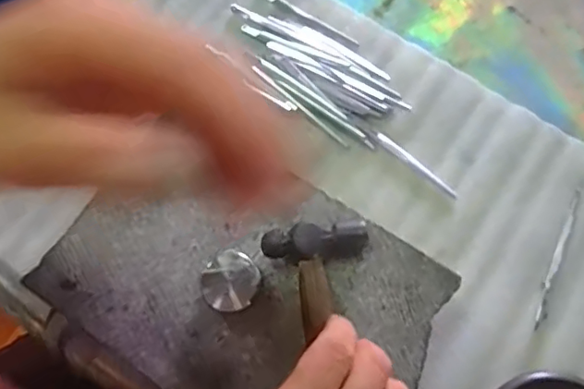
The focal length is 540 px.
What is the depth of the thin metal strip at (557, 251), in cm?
39.4
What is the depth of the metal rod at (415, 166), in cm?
42.4
